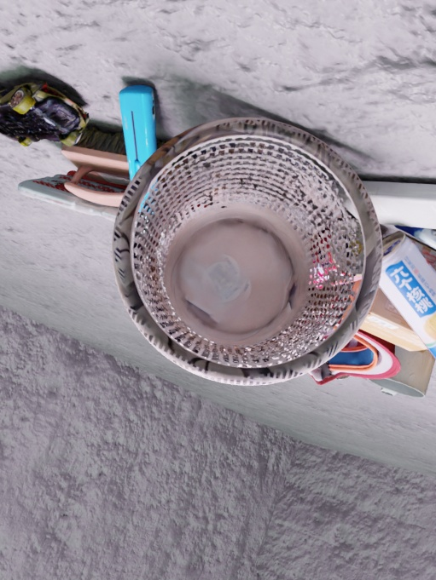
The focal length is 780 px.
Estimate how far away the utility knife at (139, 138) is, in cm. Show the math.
Edges: (124, 87), (134, 177)
Physical size across the line of sight ≈ 8.8 cm
Size in the image = √((134 - 124)² + (177 - 87)²) = 91 px
Distance = focal length · physical size / size in the image = 780 · 8.8 / 91 = 75.4 cm
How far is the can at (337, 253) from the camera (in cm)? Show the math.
Edges: (353, 218), (353, 287)
Physical size across the line of sight ≈ 7.4 cm
Size in the image = 287 - 218 = 69 px
Distance = focal length · physical size / size in the image = 780 · 7.4 / 69 = 83.7 cm
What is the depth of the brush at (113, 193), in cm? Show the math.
Edges: (70, 159), (188, 132)
Physical size across the line of sight ≈ 12.6 cm
Size in the image = √((188 - 70)² + (159 - 132)²) = 121 px
Distance = focal length · physical size / size in the image = 780 · 12.6 / 121 = 81.2 cm
